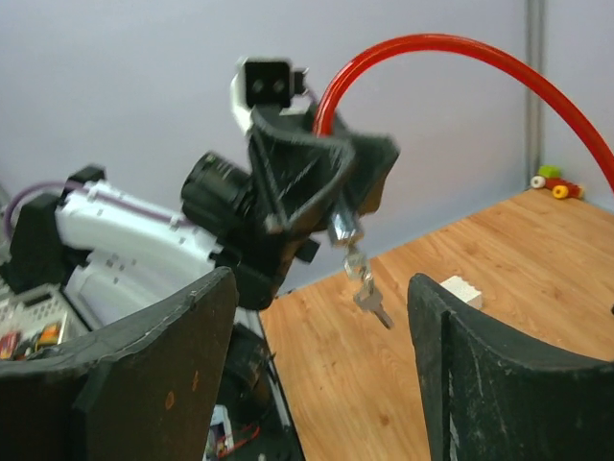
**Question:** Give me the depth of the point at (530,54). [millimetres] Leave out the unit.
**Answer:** 816

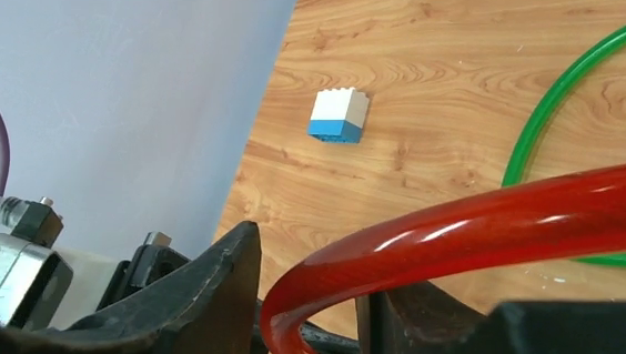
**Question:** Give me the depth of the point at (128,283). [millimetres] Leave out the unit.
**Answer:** 221

